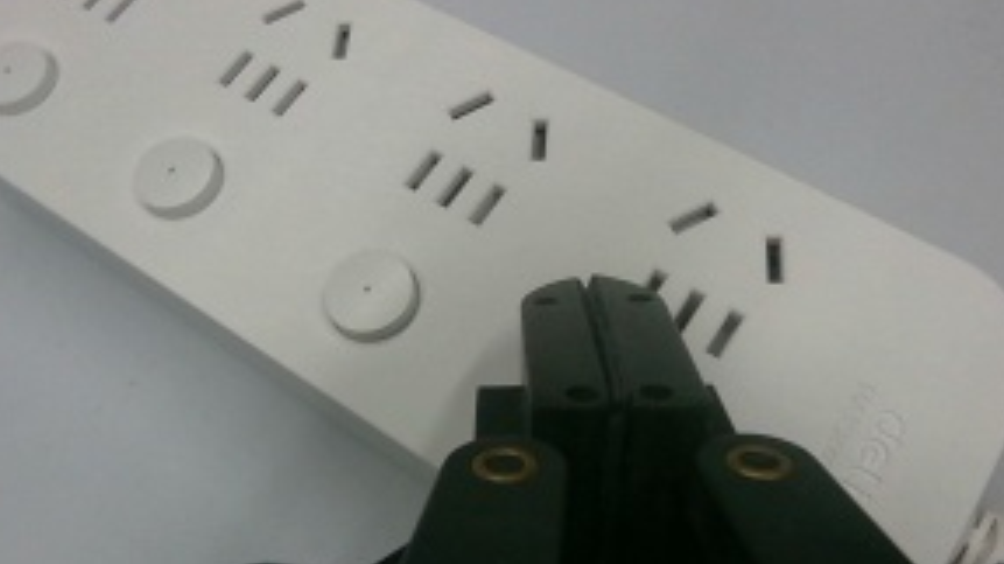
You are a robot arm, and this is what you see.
Hey, in this wrist-cam shot, is the round button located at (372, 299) down or up from the power strip?
=> down
right or left: to end up in the horizontal centre of the frame, which way does the power strip move?
=> right
At a 3 centimeters opening, is the round button narrow enough for the gripper fingers? (Y/N)
=> Y
